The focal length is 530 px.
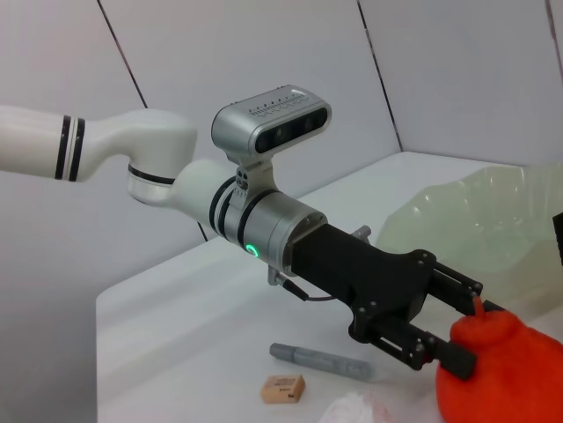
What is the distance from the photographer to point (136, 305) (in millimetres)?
754

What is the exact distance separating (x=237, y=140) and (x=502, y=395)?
225mm

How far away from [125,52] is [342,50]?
36.4 cm

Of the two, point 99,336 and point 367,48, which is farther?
point 367,48

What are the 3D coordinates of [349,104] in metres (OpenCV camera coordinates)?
(0.112, -0.194, 0.958)

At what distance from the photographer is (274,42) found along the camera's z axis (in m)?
0.89

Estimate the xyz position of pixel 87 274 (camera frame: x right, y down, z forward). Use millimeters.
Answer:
(-323, 99, 866)

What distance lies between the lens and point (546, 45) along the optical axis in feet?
1.99

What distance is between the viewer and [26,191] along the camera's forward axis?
0.81 m

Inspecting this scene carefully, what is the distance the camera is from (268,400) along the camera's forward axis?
1.448 feet

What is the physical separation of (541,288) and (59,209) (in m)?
0.69

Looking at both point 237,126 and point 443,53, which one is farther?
point 443,53

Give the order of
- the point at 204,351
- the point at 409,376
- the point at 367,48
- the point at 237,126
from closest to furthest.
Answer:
the point at 237,126 → the point at 409,376 → the point at 204,351 → the point at 367,48

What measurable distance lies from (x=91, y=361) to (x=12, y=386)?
12.3 centimetres

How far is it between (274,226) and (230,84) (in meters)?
0.54

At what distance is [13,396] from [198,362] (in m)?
0.50

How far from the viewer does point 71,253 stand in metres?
0.85

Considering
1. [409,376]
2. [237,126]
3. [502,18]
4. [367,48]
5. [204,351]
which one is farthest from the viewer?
[367,48]

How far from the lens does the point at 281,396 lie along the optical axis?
1.426ft

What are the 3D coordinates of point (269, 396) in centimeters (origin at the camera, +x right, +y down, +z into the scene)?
(-1.5, 15.0, 43.9)

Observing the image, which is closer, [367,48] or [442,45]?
[442,45]

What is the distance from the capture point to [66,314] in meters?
0.87

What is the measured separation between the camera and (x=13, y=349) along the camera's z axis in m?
0.85
